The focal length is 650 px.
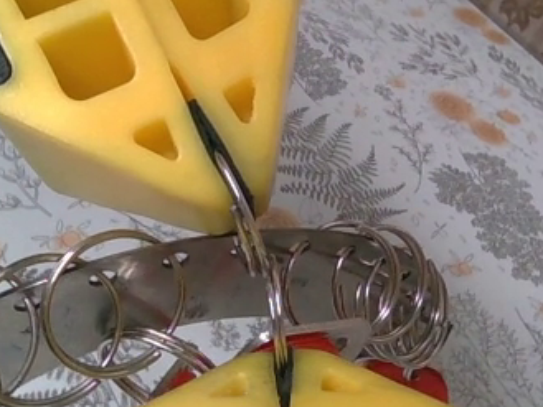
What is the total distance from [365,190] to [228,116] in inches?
15.77

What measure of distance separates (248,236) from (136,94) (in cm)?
2.7

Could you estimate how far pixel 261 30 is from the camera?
3.56 inches

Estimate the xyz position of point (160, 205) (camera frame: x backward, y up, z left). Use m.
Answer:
(-0.096, 0.000, 0.016)

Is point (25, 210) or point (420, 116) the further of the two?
point (420, 116)

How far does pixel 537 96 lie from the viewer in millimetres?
621

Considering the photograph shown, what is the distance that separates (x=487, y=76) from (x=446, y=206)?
8.08 inches

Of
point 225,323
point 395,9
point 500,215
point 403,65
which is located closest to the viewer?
point 225,323

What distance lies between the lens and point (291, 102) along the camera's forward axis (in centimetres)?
53.6

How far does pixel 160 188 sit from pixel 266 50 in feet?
0.080

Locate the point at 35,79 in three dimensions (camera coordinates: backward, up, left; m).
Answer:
(-0.084, 0.016, 0.031)

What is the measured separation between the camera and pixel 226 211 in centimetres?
9.2

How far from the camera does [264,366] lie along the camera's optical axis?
87 millimetres

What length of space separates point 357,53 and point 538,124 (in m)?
0.180

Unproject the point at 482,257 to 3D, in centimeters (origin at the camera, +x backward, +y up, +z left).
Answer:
(-46.1, -3.8, -15.0)

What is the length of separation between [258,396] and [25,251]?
34.2cm

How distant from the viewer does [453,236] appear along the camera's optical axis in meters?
0.469

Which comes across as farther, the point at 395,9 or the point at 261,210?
the point at 395,9

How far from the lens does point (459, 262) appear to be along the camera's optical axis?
453mm

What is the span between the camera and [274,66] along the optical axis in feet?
0.298

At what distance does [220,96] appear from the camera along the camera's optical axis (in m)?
0.089

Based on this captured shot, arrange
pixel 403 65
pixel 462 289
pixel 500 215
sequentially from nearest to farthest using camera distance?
pixel 462 289, pixel 500 215, pixel 403 65

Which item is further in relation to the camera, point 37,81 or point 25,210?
point 25,210
